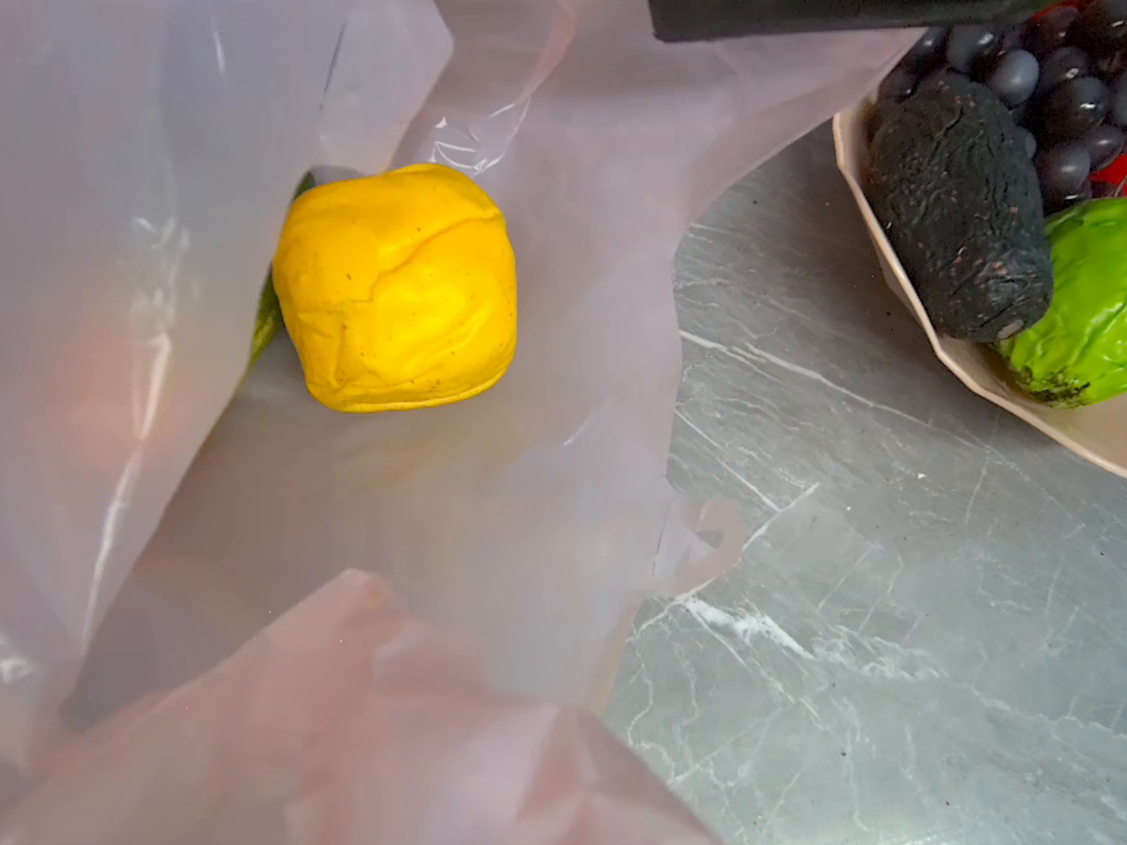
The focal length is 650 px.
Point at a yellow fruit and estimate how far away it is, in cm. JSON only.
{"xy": [394, 258], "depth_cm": 19.3}
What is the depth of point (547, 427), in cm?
24.9
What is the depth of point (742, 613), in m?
0.245
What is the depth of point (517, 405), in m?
0.249
